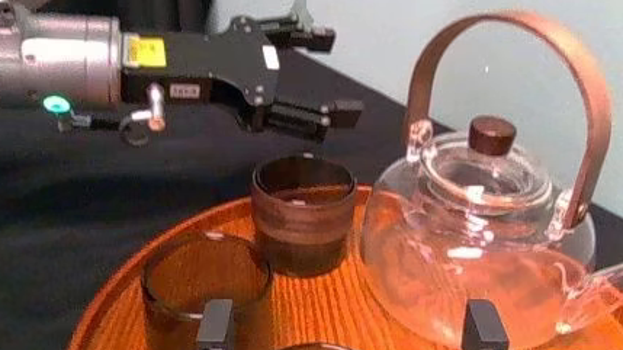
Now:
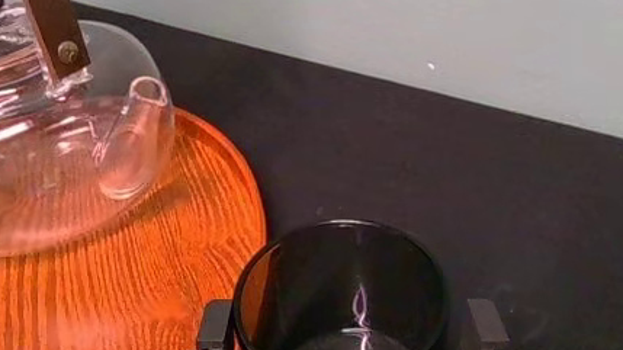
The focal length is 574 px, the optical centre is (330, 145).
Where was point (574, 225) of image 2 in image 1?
out of view
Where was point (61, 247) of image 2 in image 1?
out of view
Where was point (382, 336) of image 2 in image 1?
out of view
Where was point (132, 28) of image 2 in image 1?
hidden
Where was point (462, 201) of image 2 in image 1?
out of view
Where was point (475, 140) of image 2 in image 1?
out of view
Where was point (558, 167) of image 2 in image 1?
out of view
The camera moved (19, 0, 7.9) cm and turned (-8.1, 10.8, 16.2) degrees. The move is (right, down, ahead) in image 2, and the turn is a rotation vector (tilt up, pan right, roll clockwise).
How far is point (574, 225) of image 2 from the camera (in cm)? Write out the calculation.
In image 1: out of view, so can't triangulate
Estimated depth ≈ 27.8 cm
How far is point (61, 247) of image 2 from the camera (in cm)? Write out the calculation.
In image 1: out of view, so can't triangulate
Estimated depth ≈ 29.1 cm
